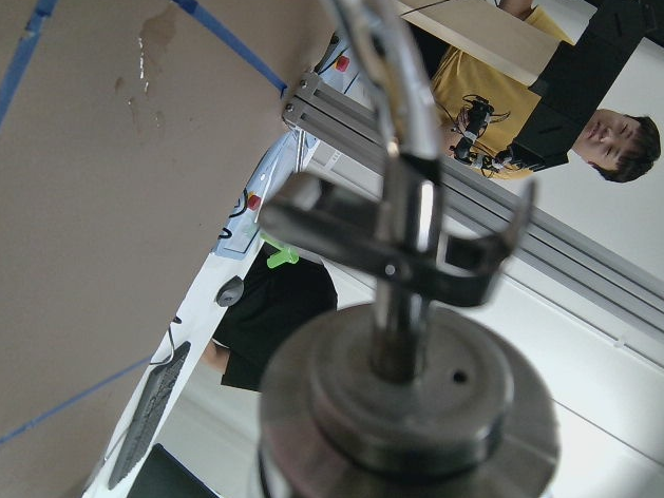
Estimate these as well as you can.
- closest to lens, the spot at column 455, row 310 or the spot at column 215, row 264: spot at column 455, row 310
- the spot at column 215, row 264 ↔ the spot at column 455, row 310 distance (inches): 37.5
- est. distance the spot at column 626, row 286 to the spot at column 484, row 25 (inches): 32.2
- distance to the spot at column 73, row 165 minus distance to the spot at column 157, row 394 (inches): -32.9
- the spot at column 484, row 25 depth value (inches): 44.6
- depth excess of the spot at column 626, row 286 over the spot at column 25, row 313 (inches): 6.9
